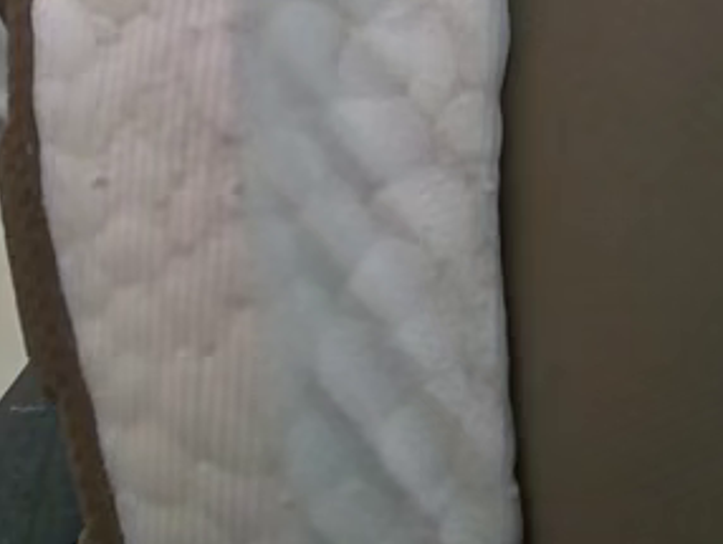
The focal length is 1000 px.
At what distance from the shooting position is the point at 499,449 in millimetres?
55

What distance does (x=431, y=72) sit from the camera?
0.167 feet

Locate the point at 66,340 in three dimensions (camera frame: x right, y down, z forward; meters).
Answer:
(-0.016, 0.004, 0.055)

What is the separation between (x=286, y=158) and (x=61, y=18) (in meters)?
0.01

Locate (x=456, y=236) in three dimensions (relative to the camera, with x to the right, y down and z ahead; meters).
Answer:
(0.005, -0.002, 0.052)

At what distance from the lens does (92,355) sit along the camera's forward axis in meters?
0.05

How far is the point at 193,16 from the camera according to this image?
0.158 feet

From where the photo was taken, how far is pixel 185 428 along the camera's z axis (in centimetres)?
5.3

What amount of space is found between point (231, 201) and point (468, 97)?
0.044ft

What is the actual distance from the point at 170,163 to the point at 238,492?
0.057 feet

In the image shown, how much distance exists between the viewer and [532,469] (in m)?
0.06

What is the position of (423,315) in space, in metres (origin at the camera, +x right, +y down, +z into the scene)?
(0.003, 0.002, 0.053)

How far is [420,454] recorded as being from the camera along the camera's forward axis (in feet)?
0.18

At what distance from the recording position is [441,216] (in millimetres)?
52

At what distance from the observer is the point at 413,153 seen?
51mm
